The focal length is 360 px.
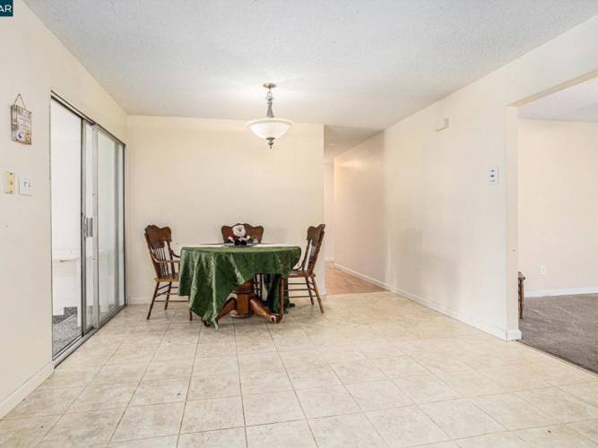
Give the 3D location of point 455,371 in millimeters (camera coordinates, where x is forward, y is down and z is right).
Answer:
(2581, 1052, 1113)

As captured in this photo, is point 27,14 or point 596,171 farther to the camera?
point 596,171

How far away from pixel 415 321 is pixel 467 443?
2159mm

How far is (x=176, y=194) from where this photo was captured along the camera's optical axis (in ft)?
15.9

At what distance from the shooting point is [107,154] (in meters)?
4.05

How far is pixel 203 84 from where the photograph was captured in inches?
145

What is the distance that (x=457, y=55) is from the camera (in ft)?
9.86

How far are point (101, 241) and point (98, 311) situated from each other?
0.72 metres

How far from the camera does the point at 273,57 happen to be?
3.04 m

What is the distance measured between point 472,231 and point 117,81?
3851 millimetres

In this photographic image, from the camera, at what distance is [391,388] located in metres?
2.32

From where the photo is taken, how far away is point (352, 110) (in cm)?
460

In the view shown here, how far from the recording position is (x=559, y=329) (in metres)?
3.55

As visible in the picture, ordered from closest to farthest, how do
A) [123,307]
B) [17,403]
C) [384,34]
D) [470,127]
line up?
[17,403], [384,34], [470,127], [123,307]

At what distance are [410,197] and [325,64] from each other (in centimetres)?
238

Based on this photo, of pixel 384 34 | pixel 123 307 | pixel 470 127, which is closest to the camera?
pixel 384 34

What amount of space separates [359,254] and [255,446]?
5.20 meters

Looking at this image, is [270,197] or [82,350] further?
[270,197]

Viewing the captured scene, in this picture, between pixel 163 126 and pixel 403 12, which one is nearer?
pixel 403 12

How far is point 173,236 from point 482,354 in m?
3.80

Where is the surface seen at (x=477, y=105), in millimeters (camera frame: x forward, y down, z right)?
(3596, -1181, 1775)

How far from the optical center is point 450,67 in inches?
129

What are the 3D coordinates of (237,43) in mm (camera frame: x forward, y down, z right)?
(2796, -1391, -476)
